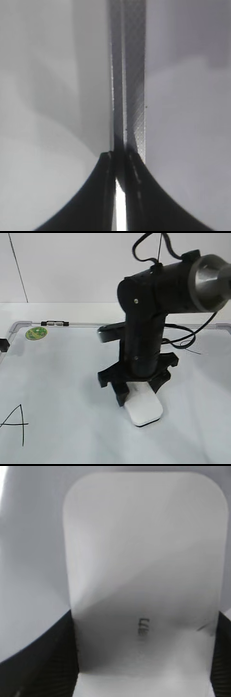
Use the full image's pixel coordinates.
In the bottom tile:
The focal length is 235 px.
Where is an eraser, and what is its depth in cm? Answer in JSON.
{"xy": [145, 552], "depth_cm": 9.0}
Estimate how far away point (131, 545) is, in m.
0.089
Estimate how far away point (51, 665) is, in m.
0.079
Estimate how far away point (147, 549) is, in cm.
8.9
